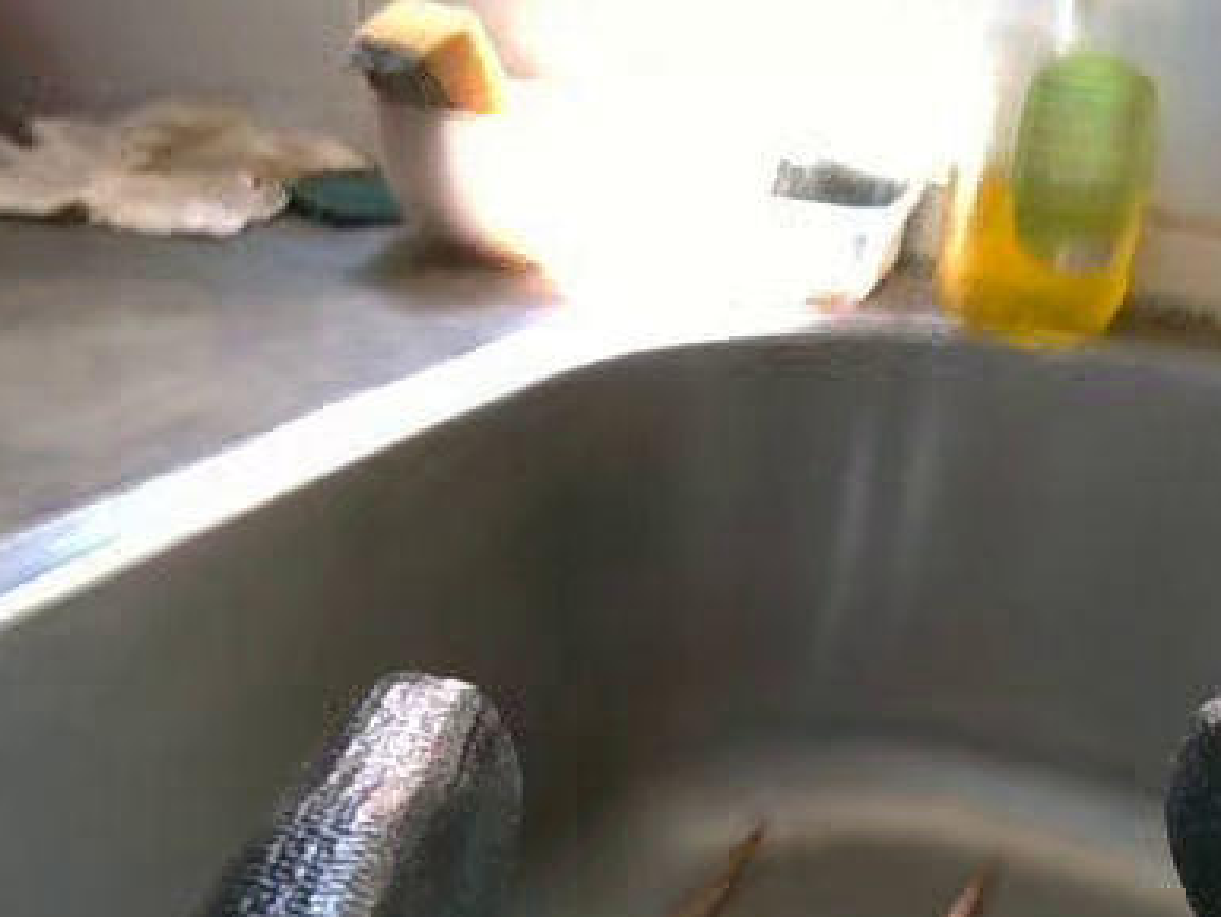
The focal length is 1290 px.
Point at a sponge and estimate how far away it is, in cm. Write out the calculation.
Position in the image: (423, 49)
Opposite edges: (425, 102), (437, 5)
Size in pixels = √((437 − 425)² + (102 − 5)²) = 98 px
Real size ≈ 3.7 cm
Depth = focal length × real size / size in pixels = 1290 × 3.7 / 98 = 48.7 cm
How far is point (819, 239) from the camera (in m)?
0.479
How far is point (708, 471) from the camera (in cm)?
45.0
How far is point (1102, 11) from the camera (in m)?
0.422
